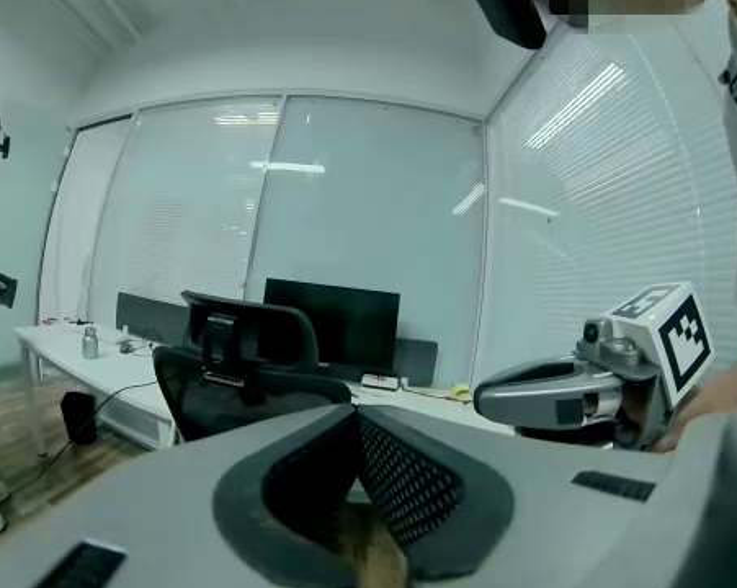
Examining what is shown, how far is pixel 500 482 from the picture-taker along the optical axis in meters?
0.051

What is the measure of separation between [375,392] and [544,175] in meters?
1.179

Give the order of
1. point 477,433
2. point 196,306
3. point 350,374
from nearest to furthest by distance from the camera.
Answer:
1. point 477,433
2. point 196,306
3. point 350,374

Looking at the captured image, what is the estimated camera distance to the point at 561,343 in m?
0.715

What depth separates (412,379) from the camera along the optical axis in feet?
3.983

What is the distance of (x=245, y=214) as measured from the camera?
1.230 metres

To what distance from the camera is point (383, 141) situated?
1275 millimetres

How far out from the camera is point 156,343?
3.693 ft

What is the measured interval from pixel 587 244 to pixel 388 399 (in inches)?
37.65

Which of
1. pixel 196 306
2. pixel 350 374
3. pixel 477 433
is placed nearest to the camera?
pixel 477 433

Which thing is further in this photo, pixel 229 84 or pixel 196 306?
pixel 229 84

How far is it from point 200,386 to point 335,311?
2.170 ft

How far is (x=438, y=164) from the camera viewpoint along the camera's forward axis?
4.238 feet

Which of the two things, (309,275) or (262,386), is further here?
(309,275)

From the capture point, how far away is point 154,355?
504 mm

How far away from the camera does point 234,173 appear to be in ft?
4.034

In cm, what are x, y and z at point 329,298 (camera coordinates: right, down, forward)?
(-17.6, 1.9, 109.6)

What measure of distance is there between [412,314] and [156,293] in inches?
58.99

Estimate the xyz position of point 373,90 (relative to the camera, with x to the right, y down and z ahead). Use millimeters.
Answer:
(39, -1258, 1259)

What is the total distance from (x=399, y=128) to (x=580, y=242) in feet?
3.757

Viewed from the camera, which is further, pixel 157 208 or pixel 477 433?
pixel 157 208

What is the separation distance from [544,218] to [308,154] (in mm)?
1222

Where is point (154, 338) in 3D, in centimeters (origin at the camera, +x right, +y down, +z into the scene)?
(-124.3, 27.5, 115.8)
